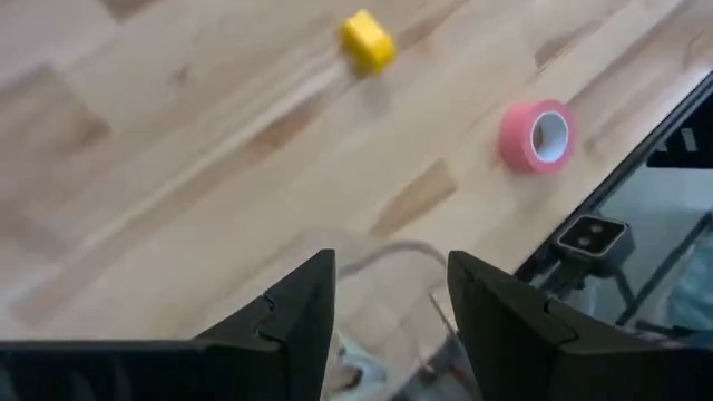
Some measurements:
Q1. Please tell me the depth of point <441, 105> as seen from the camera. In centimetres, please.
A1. Estimated at 28.0cm.

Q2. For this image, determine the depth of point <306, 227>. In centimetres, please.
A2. About 25.1cm.

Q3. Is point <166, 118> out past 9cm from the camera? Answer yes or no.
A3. yes

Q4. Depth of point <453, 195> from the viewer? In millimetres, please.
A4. 295mm, roughly.

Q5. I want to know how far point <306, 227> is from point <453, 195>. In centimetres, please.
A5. roughly 12.4cm

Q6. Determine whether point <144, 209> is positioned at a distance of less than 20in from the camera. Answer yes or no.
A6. yes

